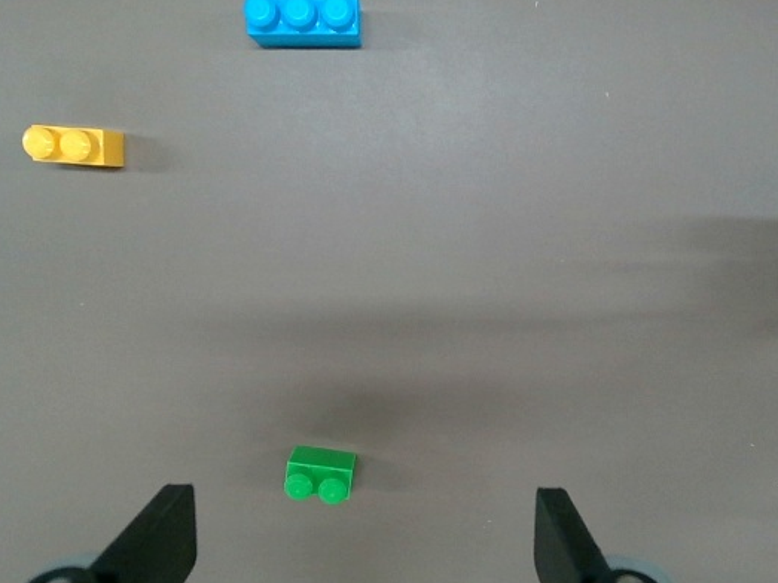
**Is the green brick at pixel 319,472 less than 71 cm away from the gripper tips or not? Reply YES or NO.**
YES

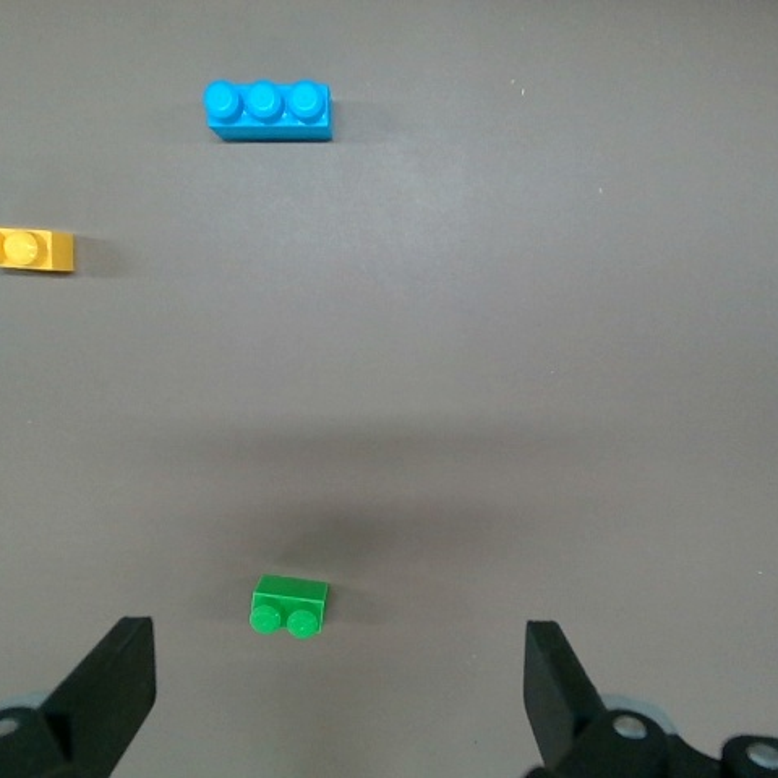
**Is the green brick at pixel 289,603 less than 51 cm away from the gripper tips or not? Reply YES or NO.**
YES

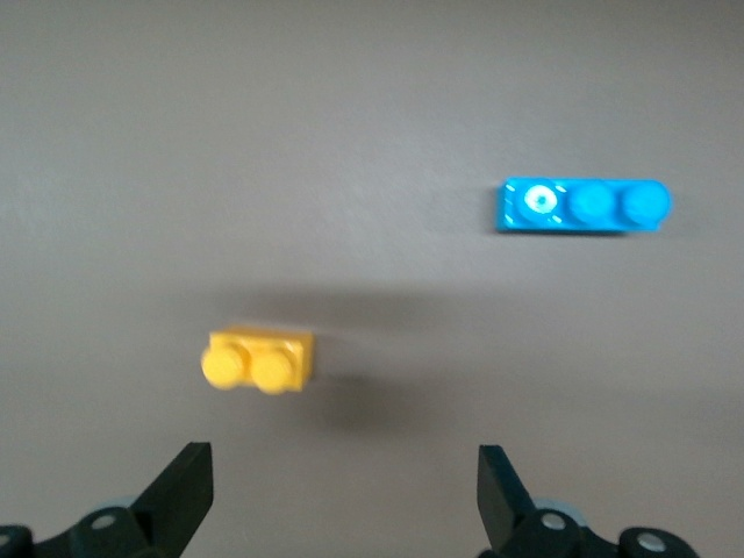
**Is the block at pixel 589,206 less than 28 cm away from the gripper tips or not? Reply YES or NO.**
YES

